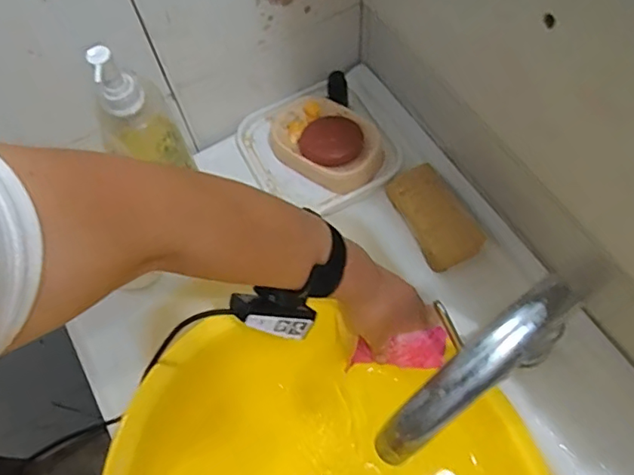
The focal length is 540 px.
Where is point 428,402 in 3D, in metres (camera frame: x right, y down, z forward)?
(0.055, 0.082, 0.266)

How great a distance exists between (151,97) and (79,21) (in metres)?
0.087

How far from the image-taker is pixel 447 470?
54.5 centimetres

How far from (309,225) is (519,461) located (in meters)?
0.315

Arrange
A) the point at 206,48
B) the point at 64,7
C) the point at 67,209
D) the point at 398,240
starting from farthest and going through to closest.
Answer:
the point at 398,240 > the point at 206,48 > the point at 64,7 > the point at 67,209

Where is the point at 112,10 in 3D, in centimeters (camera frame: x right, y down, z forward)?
(-18.6, -20.6, 48.6)

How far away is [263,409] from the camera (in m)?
0.564

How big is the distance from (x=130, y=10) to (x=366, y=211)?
329 millimetres

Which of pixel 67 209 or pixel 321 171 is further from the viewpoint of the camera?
pixel 321 171

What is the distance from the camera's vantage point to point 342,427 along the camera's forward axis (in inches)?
22.71

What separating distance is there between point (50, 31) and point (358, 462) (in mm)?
506

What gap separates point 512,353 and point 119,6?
446mm

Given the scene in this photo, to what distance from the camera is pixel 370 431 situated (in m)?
0.576

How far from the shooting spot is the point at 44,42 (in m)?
0.473

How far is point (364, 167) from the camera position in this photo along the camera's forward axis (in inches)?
24.01

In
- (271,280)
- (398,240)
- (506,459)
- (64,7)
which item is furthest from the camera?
(398,240)

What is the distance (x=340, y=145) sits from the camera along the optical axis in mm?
606

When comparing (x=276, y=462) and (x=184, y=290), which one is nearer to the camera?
(x=276, y=462)

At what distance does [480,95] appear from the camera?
0.627m

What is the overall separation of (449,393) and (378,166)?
0.395 meters

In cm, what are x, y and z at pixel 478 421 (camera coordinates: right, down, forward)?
(16.3, 18.7, 54.2)

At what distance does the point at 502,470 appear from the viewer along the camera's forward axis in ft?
1.687
